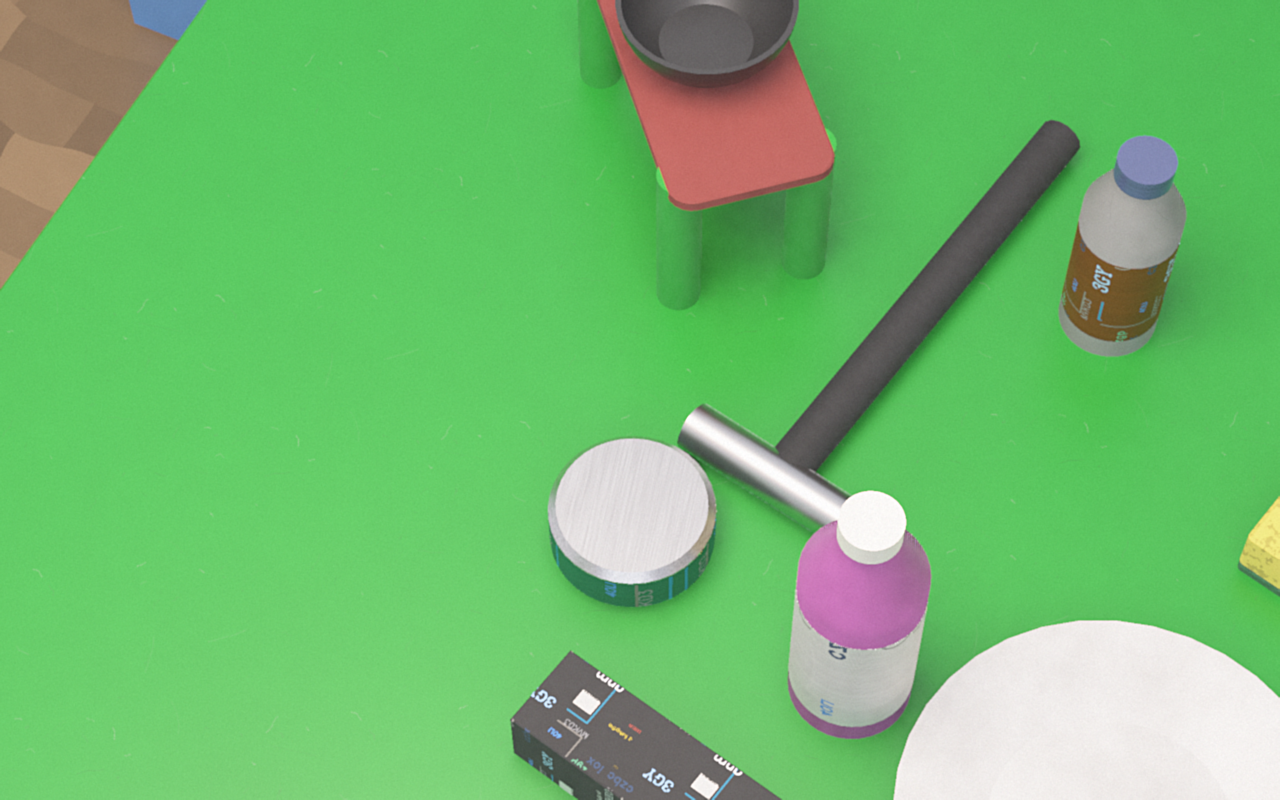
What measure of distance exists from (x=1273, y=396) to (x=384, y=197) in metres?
0.495

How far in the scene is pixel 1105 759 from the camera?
1.351 meters

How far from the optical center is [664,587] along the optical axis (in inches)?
54.45

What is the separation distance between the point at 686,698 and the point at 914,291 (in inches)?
10.17

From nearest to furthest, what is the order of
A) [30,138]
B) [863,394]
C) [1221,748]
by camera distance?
[1221,748]
[863,394]
[30,138]

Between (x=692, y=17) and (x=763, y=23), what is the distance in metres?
0.038

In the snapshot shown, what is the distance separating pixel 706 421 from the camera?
1426mm

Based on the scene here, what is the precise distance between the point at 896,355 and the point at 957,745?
22.0 cm

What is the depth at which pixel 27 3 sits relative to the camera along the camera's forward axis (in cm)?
271.9

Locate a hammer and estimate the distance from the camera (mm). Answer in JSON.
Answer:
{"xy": [878, 353], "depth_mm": 1448}

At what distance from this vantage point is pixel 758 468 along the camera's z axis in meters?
1.413

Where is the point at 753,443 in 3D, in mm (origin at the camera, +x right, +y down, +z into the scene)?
(58, 22, 1419)

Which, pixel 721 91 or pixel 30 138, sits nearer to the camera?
pixel 721 91

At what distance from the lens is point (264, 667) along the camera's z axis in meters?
1.384

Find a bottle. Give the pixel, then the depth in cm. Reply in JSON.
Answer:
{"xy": [1124, 251], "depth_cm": 139.2}

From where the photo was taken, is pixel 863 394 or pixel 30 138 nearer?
pixel 863 394

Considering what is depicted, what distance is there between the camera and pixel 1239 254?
1.509m

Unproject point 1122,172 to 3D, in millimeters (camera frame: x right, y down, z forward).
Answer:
(239, -112, 1364)

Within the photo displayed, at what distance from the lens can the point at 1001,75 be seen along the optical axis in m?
1.574
